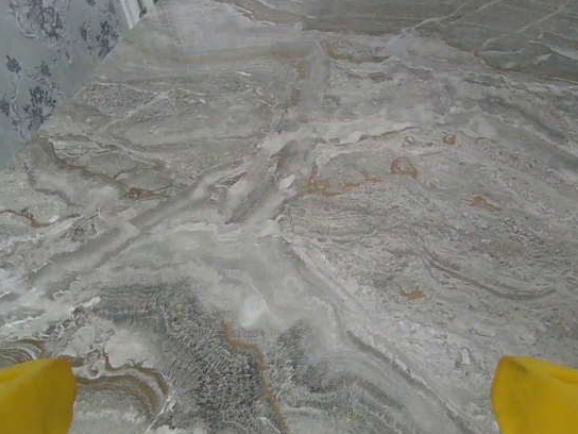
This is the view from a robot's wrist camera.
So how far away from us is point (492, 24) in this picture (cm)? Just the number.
31

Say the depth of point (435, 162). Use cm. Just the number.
22

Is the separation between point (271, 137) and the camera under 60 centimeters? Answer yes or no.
yes

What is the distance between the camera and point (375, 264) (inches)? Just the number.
7

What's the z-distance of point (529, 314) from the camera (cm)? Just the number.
16

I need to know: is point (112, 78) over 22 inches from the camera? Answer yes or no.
no

